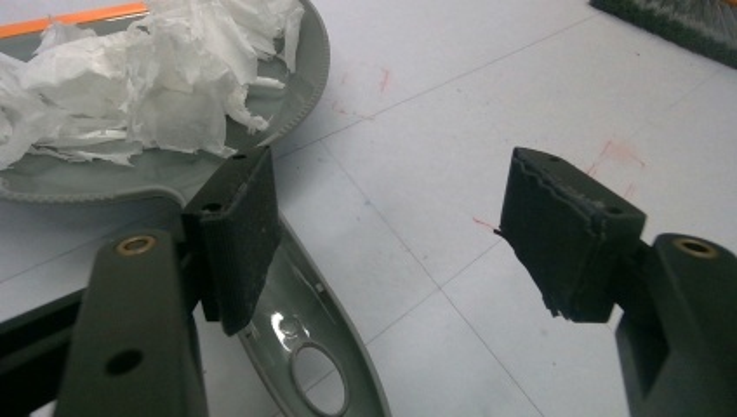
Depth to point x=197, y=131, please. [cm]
approx. 16.2cm

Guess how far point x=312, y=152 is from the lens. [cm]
approx. 18.3cm

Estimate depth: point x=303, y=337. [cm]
approx. 13.9cm

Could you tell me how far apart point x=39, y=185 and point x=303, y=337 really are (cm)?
approx. 12.3cm

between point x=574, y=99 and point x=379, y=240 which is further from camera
point x=574, y=99

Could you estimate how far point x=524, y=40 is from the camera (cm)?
approx. 26.1cm

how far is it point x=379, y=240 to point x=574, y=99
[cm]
approx. 16.7cm

